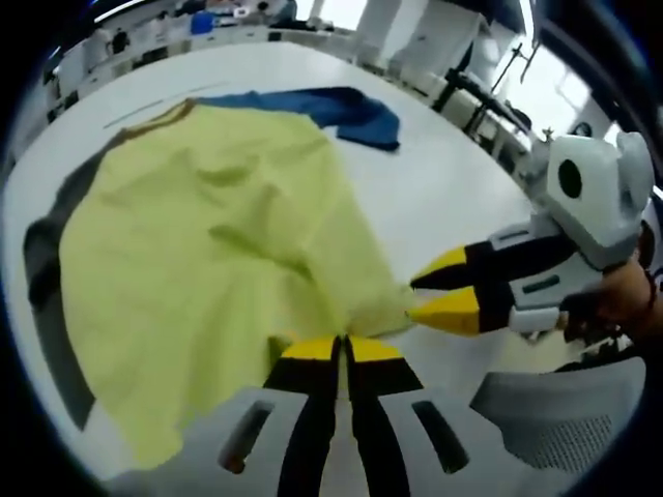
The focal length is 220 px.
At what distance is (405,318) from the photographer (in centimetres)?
14.5

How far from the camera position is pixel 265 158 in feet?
0.62

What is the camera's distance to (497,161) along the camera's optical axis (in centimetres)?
142.7

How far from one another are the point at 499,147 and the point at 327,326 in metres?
1.96

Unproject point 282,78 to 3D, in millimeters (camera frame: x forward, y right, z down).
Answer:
(347, -118, -338)

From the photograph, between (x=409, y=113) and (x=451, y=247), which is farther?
(x=409, y=113)

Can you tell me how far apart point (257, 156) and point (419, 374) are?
0.739ft

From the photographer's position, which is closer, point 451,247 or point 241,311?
point 241,311

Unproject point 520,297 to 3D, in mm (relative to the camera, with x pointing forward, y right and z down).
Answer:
(87, 98, 30)

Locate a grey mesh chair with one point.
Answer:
(559,414)

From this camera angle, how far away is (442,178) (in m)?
0.27

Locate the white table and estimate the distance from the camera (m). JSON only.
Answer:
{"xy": [445, 186], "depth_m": 0.263}

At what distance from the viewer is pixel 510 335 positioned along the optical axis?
0.531ft

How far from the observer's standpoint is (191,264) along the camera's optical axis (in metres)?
0.12

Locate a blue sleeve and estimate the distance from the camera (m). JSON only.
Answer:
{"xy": [352, 112], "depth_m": 0.276}

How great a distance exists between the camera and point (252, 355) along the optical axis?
104 mm

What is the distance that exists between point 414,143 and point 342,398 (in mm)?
343

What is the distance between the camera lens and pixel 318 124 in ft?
0.83

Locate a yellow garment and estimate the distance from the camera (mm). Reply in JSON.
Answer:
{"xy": [218, 238], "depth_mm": 135}

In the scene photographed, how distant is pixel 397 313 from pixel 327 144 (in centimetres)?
18.2

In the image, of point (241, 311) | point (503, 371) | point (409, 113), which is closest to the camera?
point (241, 311)
